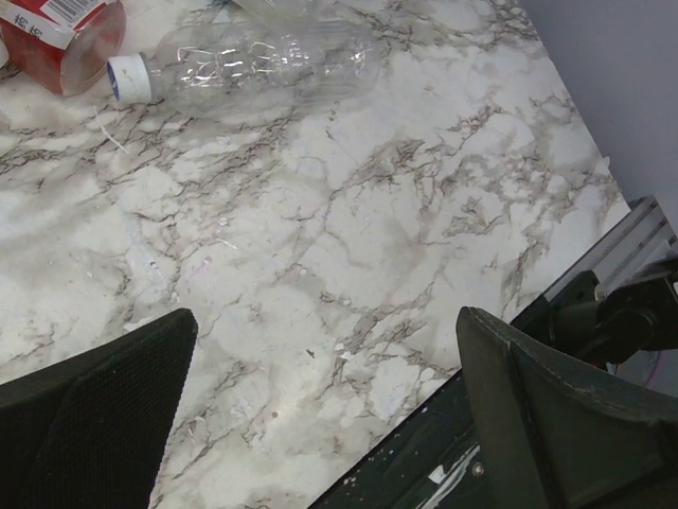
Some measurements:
Depth reading at pixel column 475, row 252? Answer in a sentence.
It's roughly 47.1 cm from the lens.
Depth reading at pixel column 564, row 398? Answer in a sentence.
It's roughly 8.1 cm from the lens.
Depth reading at pixel column 24, row 143? Answer in a sentence.
It's roughly 30.4 cm from the lens.
